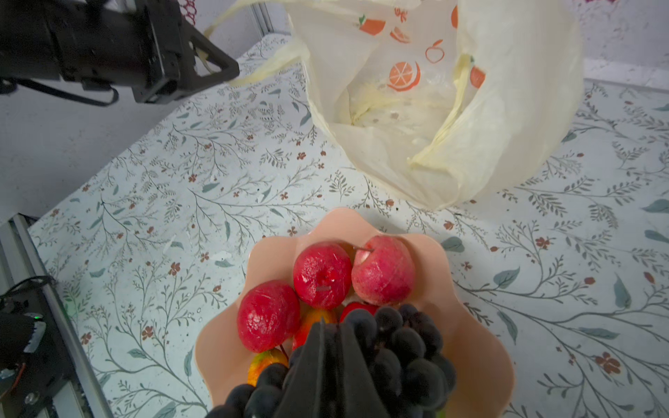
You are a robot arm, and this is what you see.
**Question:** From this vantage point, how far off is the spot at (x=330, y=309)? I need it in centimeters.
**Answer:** Maybe 23.1 cm.

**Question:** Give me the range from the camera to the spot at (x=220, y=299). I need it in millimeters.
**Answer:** Close to 304 mm.

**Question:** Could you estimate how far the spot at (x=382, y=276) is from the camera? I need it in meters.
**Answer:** I'd estimate 0.207 m.

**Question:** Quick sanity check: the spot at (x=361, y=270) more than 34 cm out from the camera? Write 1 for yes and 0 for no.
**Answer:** 0

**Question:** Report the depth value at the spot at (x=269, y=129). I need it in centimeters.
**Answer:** Looks like 46.2 cm.

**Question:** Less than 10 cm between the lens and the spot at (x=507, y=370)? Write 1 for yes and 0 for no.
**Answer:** 0

